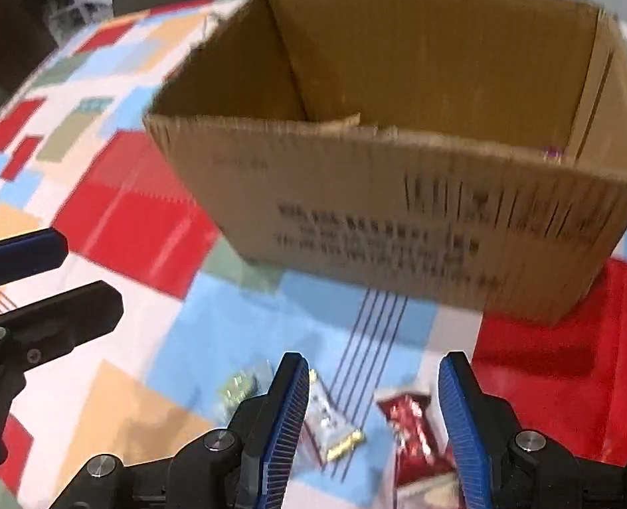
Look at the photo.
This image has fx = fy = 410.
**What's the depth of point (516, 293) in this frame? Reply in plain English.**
Measured from the camera, point (516, 293) is 203 millimetres away.

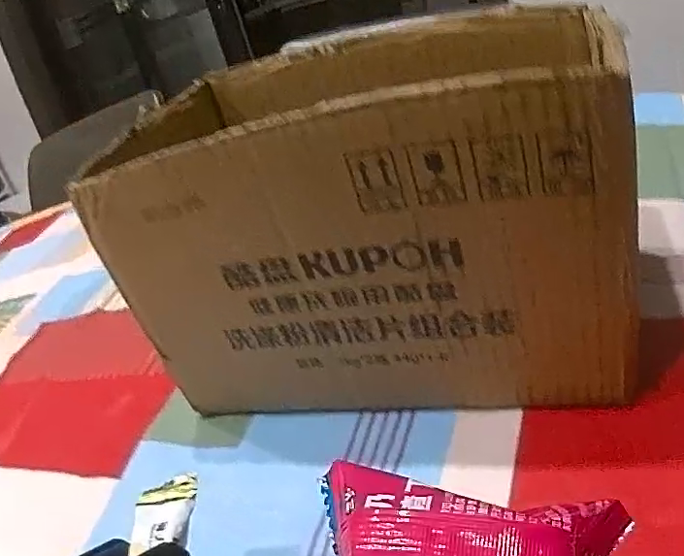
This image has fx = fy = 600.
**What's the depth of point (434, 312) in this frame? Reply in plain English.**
Measured from the camera, point (434, 312) is 237 millimetres away.

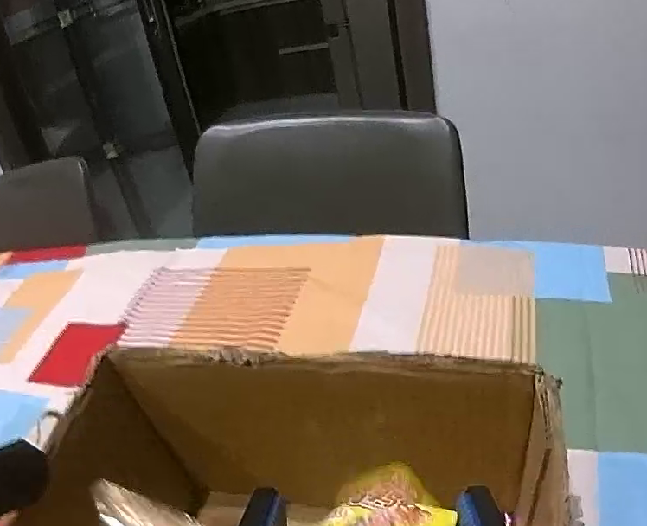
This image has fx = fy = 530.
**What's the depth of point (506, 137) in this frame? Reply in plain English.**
Measured from the camera, point (506, 137) is 1259 millimetres away.

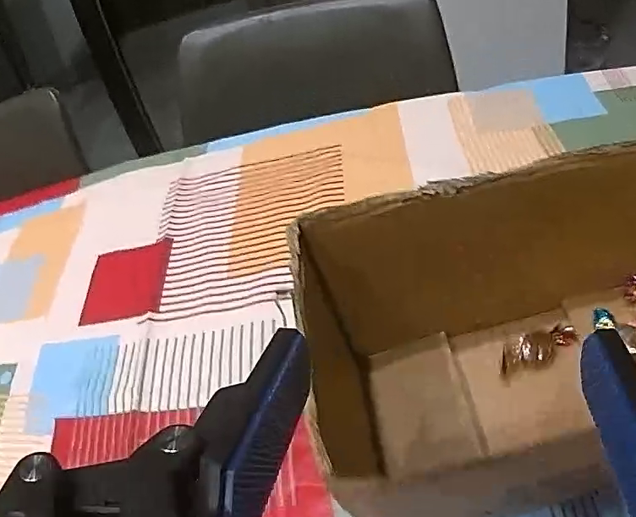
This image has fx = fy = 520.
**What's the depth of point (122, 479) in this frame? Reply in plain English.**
Measured from the camera, point (122, 479) is 78 millimetres away.

